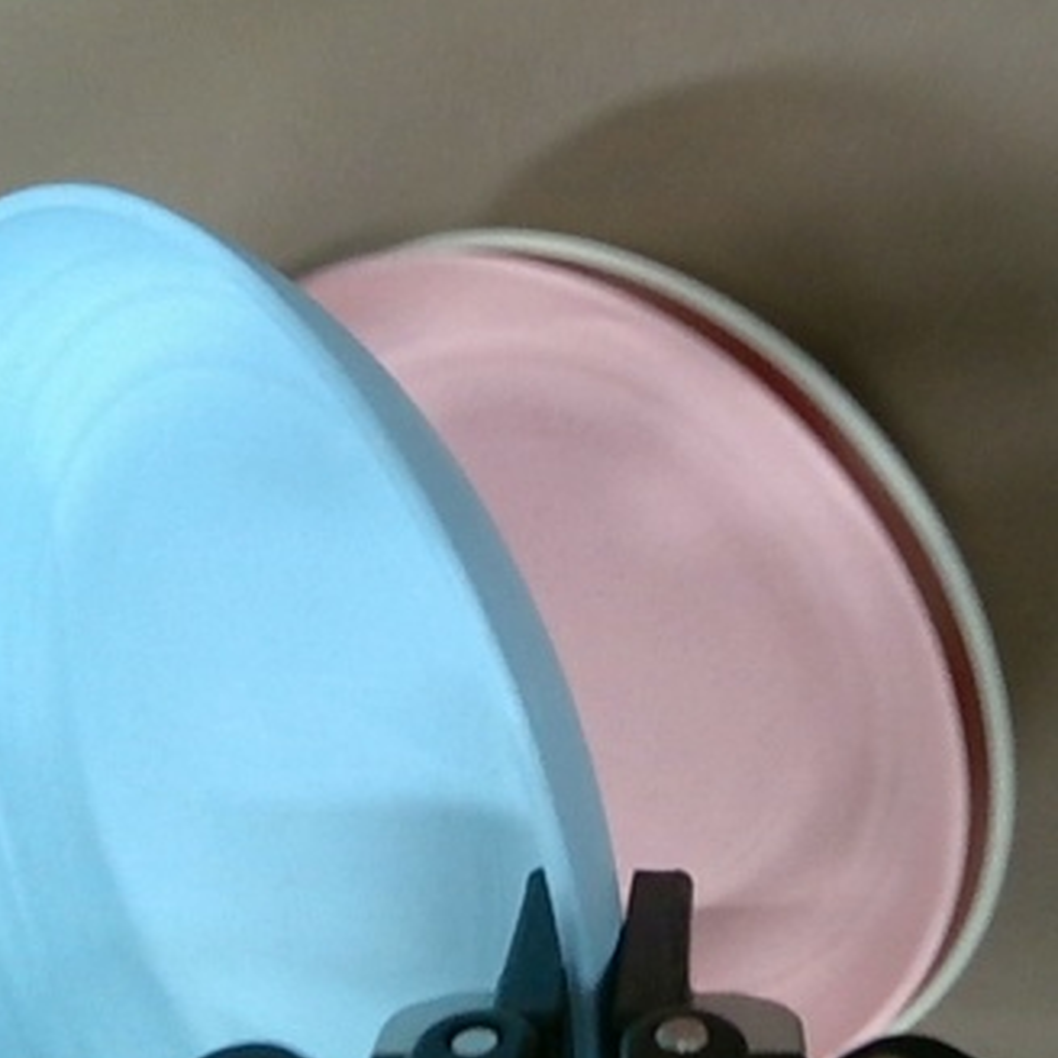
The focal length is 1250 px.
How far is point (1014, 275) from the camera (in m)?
0.220
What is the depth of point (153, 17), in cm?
30.0
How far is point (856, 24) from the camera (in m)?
0.221
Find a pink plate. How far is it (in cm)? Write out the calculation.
Location: (759, 649)
Opposite edges: (516, 238), (928, 998)
Span in pixels = √((928 − 516)² + (998 − 238)²) = 864 px
True span ≈ 17.1 cm
Distance from the camera = focal length × true span / span in pixels = 1250 × 17.1 / 864 = 24.7 cm
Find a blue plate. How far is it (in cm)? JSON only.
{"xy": [220, 746], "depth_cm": 20.3}
